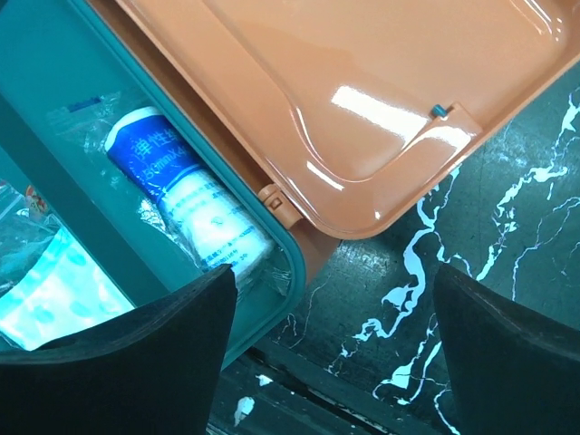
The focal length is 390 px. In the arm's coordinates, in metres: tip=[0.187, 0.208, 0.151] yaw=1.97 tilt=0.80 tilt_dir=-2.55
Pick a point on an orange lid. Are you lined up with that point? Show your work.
Orange lid: at (361, 90)
Going straight down, the gripper lands at: (372, 231)
Error right in the image ~ 0.004 m
Error up in the image ~ 0.079 m
Image right, in the arm's axes = (cos(yaw), sin(yaw)) = (cos(1.97), sin(1.97)) = (-0.389, 0.921)
Image up, in the arm's axes = (-sin(yaw), cos(yaw)) = (-0.921, -0.389)
Move = error right * image right + error up * image up = 0.004 * (-0.389, 0.921) + 0.079 * (-0.921, -0.389) = (-0.074, -0.027) m
New position = tip + move = (0.187, 0.208) + (-0.074, -0.027) = (0.113, 0.181) m
Distance to move = sqrt((-0.074)**2 + (-0.027)**2) = 0.079 m
Lined up (within 0.02 m)? 0.079 >= 0.02, so no
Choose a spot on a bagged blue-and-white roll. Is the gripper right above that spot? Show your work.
Bagged blue-and-white roll: at (149, 151)
Going straight down, the gripper lands at: (372, 231)
Error right in the image ~ -0.077 m
Error up in the image ~ 0.047 m
Image right, in the arm's axes = (cos(yaw), sin(yaw)) = (cos(1.97), sin(1.97)) = (-0.389, 0.921)
Image up, in the arm's axes = (-sin(yaw), cos(yaw)) = (-0.921, -0.389)
Move = error right * image right + error up * image up = -0.077 * (-0.389, 0.921) + 0.047 * (-0.921, -0.389) = (-0.013, -0.089) m
New position = tip + move = (0.187, 0.208) + (-0.013, -0.089) = (0.174, 0.119) m
Distance to move = sqrt((-0.013)**2 + (-0.089)**2) = 0.090 m
Lined up (within 0.02 m)? 0.090 >= 0.02, so no
